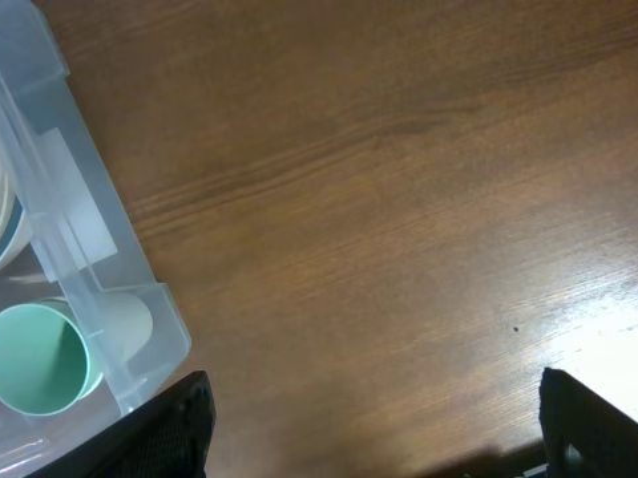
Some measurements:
Query: how far in front of the tool tip is the container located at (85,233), along the approach
Give it in m. Tell me briefly.
Result: Around 0.281 m to go.
Query: gripper has to go left to reach the container?
Result: yes
Query: Left or right: where is the pale green cup relative to the jaws? Tell me briefly.
Result: Left!
